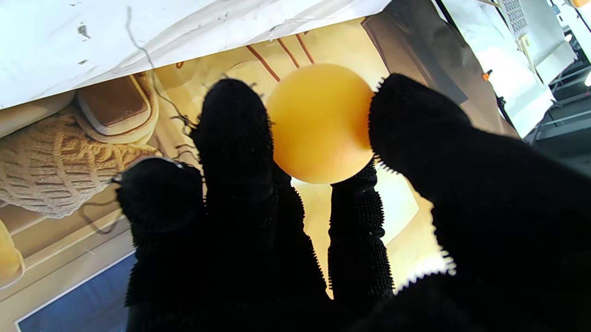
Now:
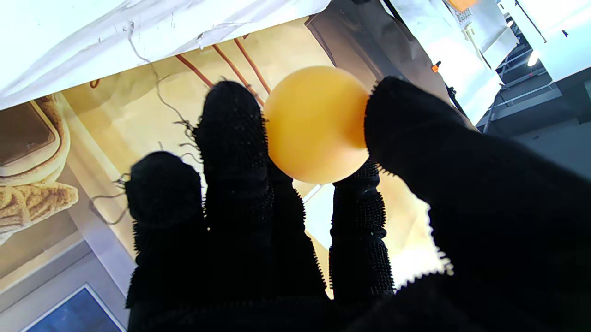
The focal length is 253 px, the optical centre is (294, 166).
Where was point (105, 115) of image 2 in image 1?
[186, 93]
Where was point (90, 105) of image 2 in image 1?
[175, 83]
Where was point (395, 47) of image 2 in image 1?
[445, 52]
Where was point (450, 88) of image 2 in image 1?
[500, 98]
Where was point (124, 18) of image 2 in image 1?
[223, 8]
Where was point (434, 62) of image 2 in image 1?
[485, 70]
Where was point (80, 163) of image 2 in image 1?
[165, 132]
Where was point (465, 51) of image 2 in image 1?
[517, 62]
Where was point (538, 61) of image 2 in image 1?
out of view
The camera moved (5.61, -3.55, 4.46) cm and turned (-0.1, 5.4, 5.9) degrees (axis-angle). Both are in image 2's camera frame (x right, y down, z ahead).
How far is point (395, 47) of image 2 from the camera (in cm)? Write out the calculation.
Same point in image 1: (445, 52)
Lens distortion: small
Corrected for the turn = (445, 52) rotated by (0.1, -5.4, -5.9) degrees = (403, 44)
Parallax in x = 403 - 395 = 8 px, too small to triangulate
Estimated depth ≈ 101.0 cm
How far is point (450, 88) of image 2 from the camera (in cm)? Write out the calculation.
Same point in image 1: (500, 98)
Lens distortion: small
Corrected for the turn = (500, 98) rotated by (0.1, -5.4, -5.9) degrees = (456, 84)
Parallax in x = 456 - 450 = 6 px, too small to triangulate
Estimated depth ≈ 106.6 cm
